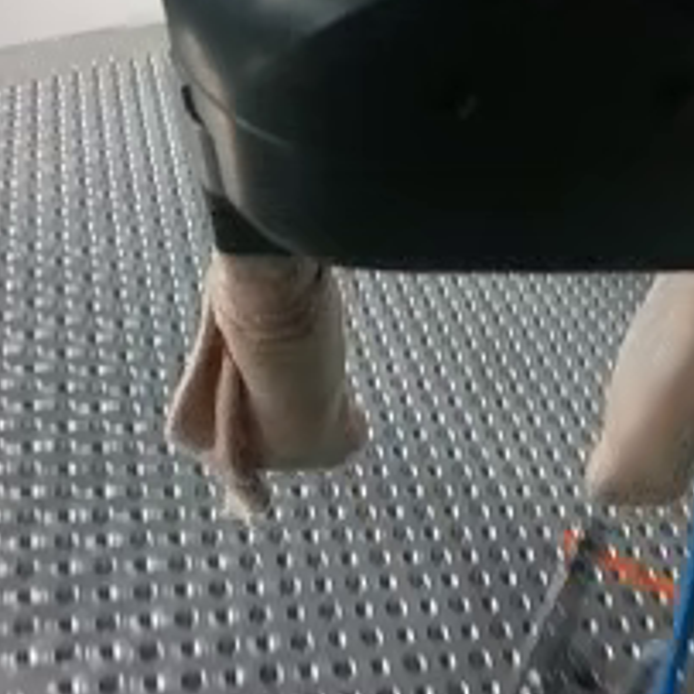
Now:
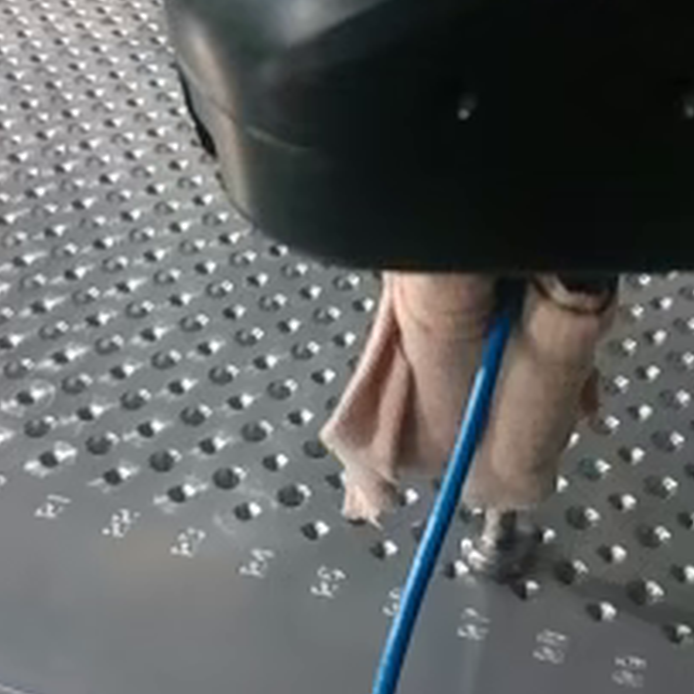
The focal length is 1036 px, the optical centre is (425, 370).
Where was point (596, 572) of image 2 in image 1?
out of view
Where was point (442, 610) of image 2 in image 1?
out of view
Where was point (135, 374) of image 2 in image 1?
[200, 657]
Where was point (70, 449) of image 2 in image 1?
out of view
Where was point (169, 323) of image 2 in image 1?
[240, 612]
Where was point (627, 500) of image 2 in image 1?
out of view
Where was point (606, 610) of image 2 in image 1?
out of view
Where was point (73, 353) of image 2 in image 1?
[156, 622]
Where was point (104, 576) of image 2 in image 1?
out of view
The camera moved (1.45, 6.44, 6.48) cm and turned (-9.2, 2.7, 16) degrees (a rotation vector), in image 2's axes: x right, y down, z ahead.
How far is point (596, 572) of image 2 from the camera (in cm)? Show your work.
Match in image 1: out of view, so can't triangulate
Depth: about 28.0 cm
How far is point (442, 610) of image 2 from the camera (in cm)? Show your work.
Match in image 1: out of view, so can't triangulate
Depth: about 26.7 cm
